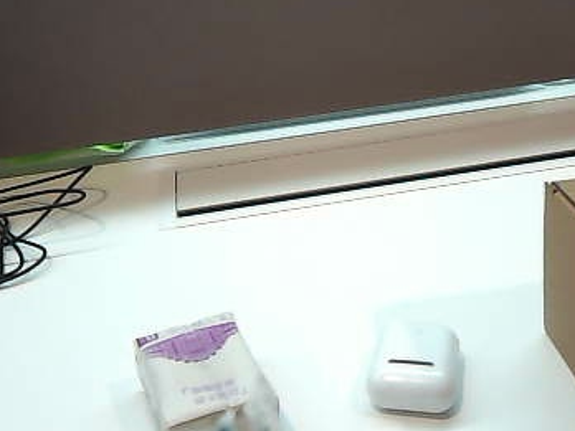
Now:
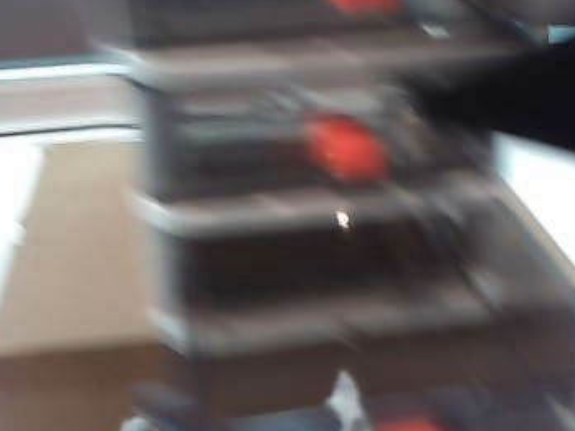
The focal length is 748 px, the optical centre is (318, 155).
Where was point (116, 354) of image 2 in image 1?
out of view
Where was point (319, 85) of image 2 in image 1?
out of view
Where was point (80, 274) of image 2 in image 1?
out of view
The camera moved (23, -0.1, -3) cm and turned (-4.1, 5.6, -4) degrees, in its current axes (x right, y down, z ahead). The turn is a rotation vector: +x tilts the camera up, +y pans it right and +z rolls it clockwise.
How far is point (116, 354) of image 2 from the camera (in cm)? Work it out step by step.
Match in image 1: out of view, so can't triangulate
Depth ≈ 27.6 cm
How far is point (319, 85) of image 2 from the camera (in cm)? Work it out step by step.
Match in image 1: out of view, so can't triangulate
Depth ≈ 23.2 cm
